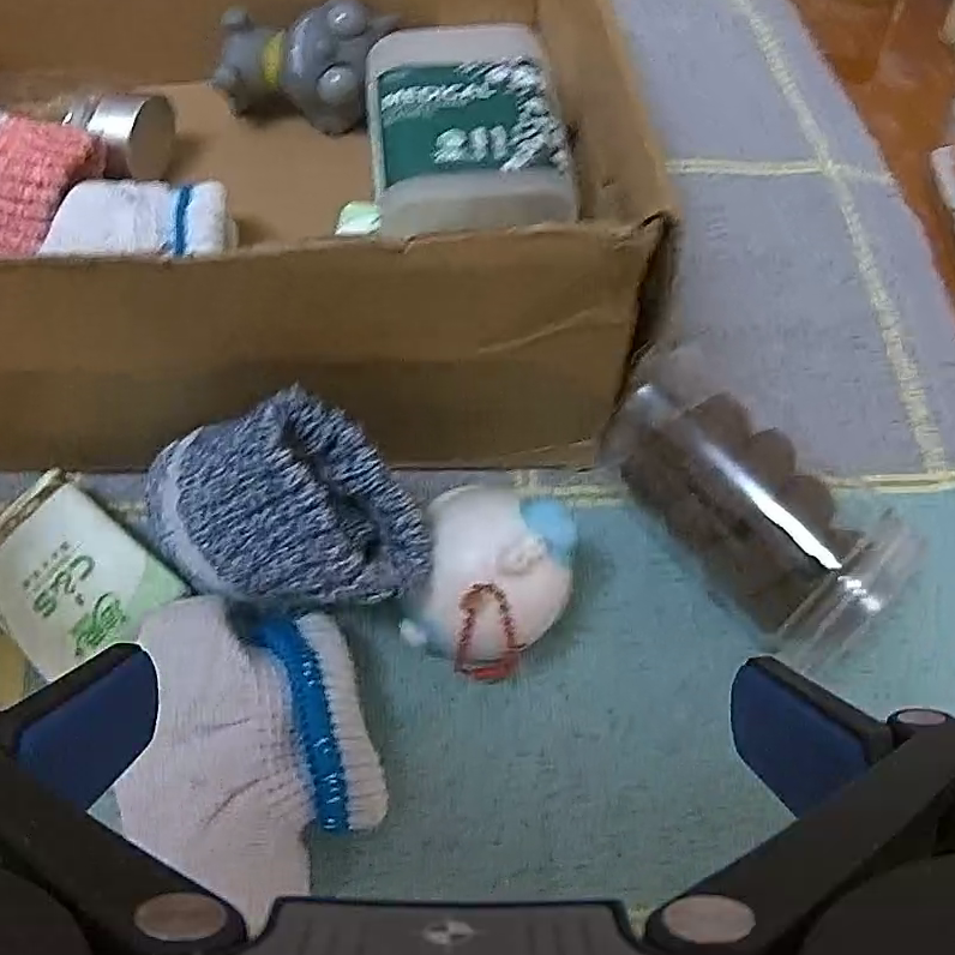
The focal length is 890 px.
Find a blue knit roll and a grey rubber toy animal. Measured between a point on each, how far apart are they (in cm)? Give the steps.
Blue knit roll: pixel (274, 503), depth ≈ 19.7 cm
Grey rubber toy animal: pixel (307, 65), depth ≈ 32.7 cm
Offset in the image plane ≈ 16.6 cm
Depth offset = 32.7 - 19.7 = 13.0 cm
Straight-line distance = sqrt(offset in the image plane^2 + depth offset^2) = sqrt(16.6^2 + 13.0^2) = 21.1 cm
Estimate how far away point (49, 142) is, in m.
0.29
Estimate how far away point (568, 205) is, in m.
0.26
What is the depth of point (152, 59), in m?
0.37
